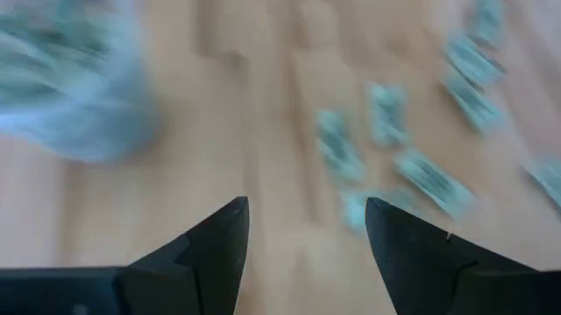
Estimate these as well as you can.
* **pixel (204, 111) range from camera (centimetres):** 22.4
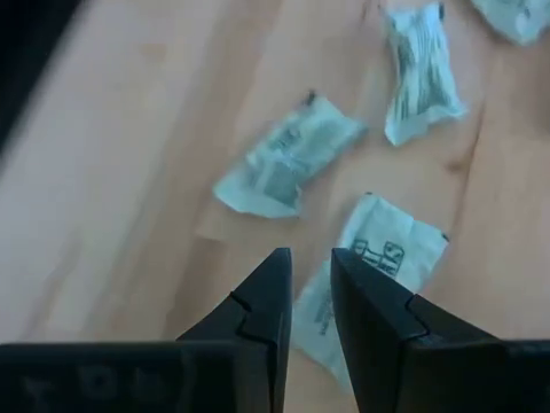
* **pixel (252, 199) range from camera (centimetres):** 13.0
